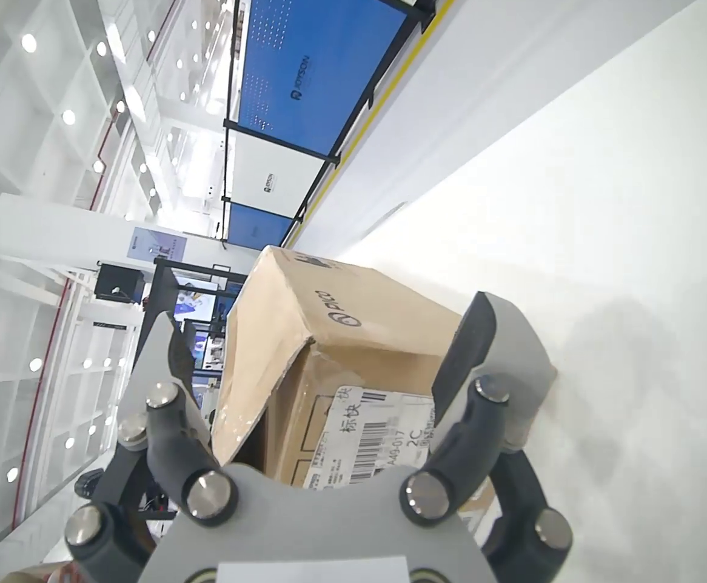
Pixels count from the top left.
Query: What depth does the camera see the box at pixel (341, 357) at? Roughly is fine. Use a full sentence.
Result: From where the picture was taken, the box at pixel (341, 357) is about 176 mm away.
Query: Say which is more distant from the camera: the surface at (352, 259) or the surface at (561, 196). Use a full sentence.
Result: Between the surface at (352, 259) and the surface at (561, 196), the one lying at greater depth is the surface at (352, 259).
Query: camera to the surface at (362, 56) distance pls
Roughly is fine. Use a full sentence.
Result: The surface at (362, 56) has a depth from the camera of 2060 mm.
